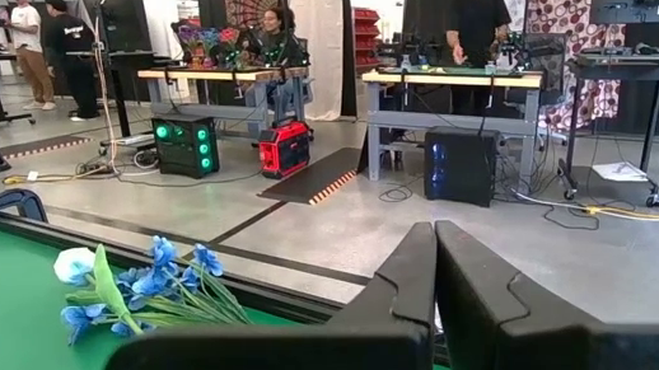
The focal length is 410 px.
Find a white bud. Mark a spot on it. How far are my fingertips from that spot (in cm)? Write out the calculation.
Where the fingertips would meet: at (426, 244), depth ~ 10.9 cm
White bud: at (74, 265), depth ~ 40.4 cm
Forward = object depth - fingertip depth = 40.4 - 10.9 = 29.5 cm
Right of the fingertips ~ -31.9 cm
Down from the fingertips ~ 7.1 cm
Total distance = sqrt(forward**2 + right**2 + down**2) = sqrt(29.5**2 + (-31.9)**2 + 7.1**2) = 44.0 cm
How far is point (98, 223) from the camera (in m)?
2.535
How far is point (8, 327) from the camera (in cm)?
36.1
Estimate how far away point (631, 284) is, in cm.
188.3
